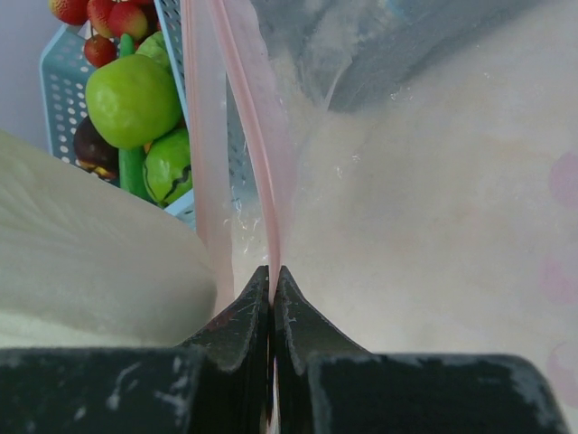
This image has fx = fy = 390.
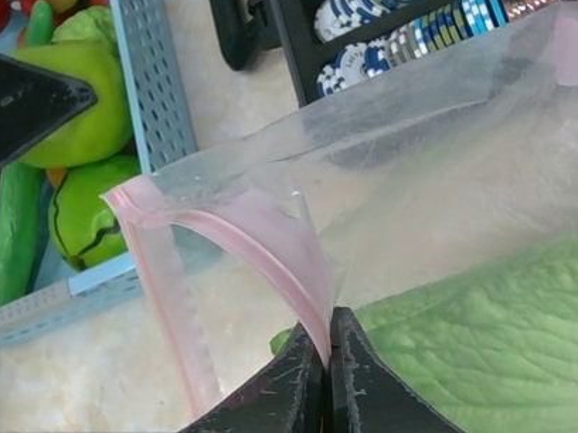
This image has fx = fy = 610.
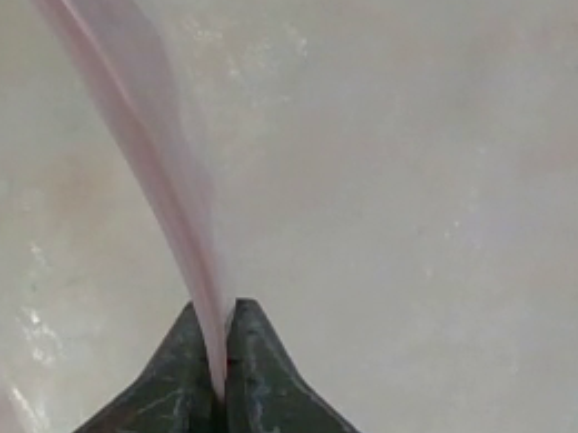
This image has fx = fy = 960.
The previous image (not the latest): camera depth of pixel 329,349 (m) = 0.12
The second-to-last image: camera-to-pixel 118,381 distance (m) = 0.43
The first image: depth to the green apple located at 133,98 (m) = 0.31
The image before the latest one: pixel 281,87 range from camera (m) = 0.43
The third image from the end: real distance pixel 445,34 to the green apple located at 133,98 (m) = 0.24
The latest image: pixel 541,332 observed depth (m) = 0.30
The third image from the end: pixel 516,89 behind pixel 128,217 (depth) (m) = 0.14
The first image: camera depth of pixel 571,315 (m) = 0.23
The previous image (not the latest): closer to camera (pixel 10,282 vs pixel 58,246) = pixel 58,246
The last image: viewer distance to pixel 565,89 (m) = 0.30
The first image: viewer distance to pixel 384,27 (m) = 0.25
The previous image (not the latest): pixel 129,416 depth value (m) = 0.42
